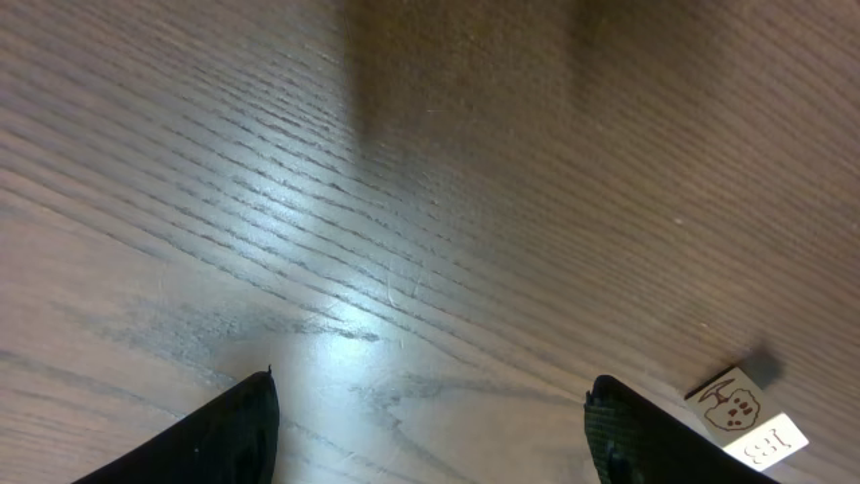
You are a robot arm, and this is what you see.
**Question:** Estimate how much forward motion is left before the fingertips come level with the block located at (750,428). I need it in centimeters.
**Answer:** About 6.5 cm.

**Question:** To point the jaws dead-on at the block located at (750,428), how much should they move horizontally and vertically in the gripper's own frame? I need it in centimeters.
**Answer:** Right: 14.1 cm, then down: 8.5 cm.

